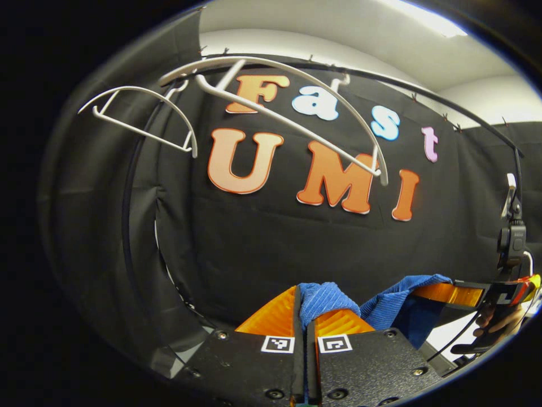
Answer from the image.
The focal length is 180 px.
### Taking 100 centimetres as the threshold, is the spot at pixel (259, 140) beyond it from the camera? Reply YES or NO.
NO

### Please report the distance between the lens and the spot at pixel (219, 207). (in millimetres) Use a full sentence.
The camera is separated from the spot at pixel (219, 207) by 786 millimetres.

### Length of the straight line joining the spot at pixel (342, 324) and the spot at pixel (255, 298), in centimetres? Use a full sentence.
The distance separating the spot at pixel (342, 324) and the spot at pixel (255, 298) is roughly 86.9 centimetres.

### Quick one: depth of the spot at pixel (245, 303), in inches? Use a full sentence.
In camera coordinates, the spot at pixel (245, 303) has a depth of 32.2 inches.

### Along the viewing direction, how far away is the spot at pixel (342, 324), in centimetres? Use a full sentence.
Seen from the camera, the spot at pixel (342, 324) lies at a depth of 8.1 centimetres.

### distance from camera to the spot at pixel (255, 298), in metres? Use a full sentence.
The spot at pixel (255, 298) sits 0.806 metres from the camera.

